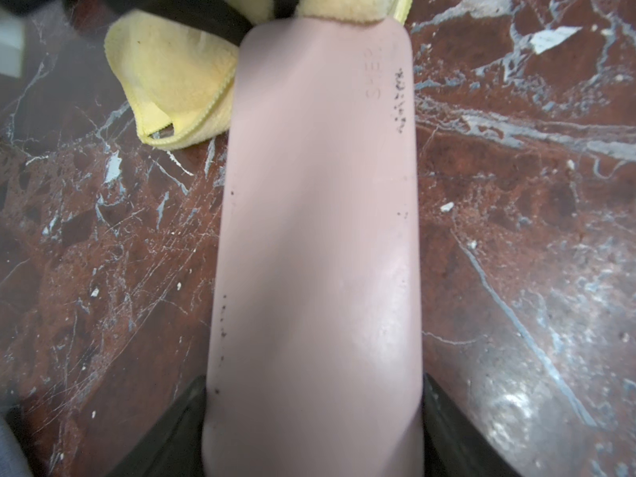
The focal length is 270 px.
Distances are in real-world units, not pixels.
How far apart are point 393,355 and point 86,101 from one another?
0.887 ft

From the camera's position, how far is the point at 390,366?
0.256 feet

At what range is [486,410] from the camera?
98 millimetres

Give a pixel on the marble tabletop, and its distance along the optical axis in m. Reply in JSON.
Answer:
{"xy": [551, 207], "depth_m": 0.103}

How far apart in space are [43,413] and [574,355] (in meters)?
0.270

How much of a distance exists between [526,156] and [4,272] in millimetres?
337

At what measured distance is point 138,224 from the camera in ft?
0.539

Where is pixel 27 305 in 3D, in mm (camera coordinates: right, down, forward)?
(-203, 44, 182)

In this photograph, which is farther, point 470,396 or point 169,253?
point 169,253

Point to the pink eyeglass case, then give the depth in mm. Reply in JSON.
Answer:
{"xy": [316, 231], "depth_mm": 86}

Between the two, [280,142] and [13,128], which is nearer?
[280,142]

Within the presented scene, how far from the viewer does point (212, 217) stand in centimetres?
14.9

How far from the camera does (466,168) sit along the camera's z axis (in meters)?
0.114

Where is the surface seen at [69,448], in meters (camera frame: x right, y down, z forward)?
(-0.141, 0.111, 0.148)

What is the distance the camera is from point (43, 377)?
165 mm

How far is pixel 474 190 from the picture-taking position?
0.112 m

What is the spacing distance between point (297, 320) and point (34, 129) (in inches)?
11.39

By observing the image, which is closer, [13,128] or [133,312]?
[133,312]

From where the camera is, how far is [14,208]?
8.15 inches
